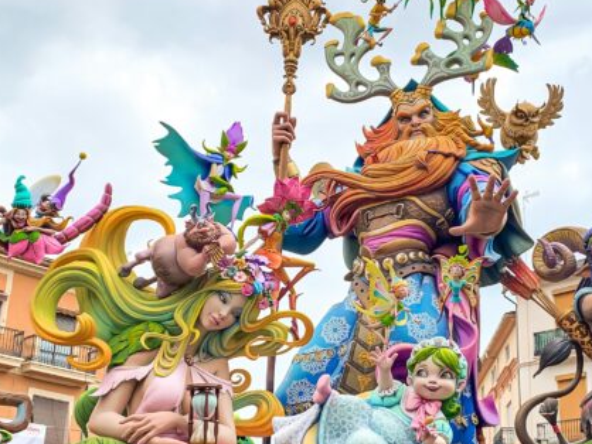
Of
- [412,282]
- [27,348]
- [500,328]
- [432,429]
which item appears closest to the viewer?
[432,429]

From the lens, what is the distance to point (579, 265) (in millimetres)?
13588

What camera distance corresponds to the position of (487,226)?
12.8 metres

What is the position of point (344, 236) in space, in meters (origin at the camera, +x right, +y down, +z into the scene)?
(0.69, 0.21, 14.25)

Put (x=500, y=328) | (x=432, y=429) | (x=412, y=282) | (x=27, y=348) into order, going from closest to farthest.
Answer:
1. (x=432, y=429)
2. (x=412, y=282)
3. (x=27, y=348)
4. (x=500, y=328)

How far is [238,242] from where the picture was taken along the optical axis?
1165 cm

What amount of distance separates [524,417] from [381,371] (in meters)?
2.35

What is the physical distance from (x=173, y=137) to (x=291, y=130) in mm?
2374

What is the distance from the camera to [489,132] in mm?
13874

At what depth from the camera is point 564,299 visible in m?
27.6

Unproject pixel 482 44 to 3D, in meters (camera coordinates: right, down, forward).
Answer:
(2.62, -2.49, 14.30)

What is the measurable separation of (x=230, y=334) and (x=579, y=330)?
4.90 metres

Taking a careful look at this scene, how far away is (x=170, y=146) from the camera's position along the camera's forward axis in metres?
11.8

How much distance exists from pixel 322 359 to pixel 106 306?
3.26m

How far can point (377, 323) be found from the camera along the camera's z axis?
41.1ft

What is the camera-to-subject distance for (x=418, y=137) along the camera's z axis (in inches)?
538

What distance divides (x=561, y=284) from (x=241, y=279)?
1873cm

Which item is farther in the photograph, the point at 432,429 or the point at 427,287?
the point at 427,287

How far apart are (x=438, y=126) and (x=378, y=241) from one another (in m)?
1.81

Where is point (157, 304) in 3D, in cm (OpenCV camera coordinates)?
(-152, 92, 1130)

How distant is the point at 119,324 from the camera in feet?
37.3

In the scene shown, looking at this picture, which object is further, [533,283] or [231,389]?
[533,283]

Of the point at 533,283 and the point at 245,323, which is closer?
the point at 245,323
